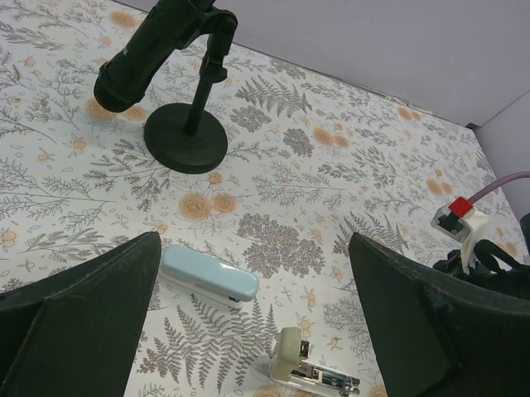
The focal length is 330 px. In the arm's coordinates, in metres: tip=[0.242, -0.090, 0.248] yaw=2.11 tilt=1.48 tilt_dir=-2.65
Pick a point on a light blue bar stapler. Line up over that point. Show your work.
Light blue bar stapler: pixel (194, 270)
Spot straight below the gripper: (160, 334)
Offset right in the image ≈ 0.016 m
Offset up in the image ≈ 0.054 m
Image right, in the arm's axes = (cos(yaw), sin(yaw)) = (cos(2.11), sin(2.11)) = (-0.513, 0.858)
Image up, in the arm's axes = (-sin(yaw), cos(yaw)) = (-0.858, -0.513)
Move = offset right × image right + offset up × image up = 0.016 × (-0.513, 0.858) + 0.054 × (-0.858, -0.513) = (-0.055, -0.014) m
Target = tip + move = (0.242, -0.090) + (-0.055, -0.014) = (0.187, -0.104) m
Distance to move = √((-0.055)² + (-0.014)²) = 0.057 m
Lined up already (within 0.02 m)? 0.057 ≥ 0.02, so no
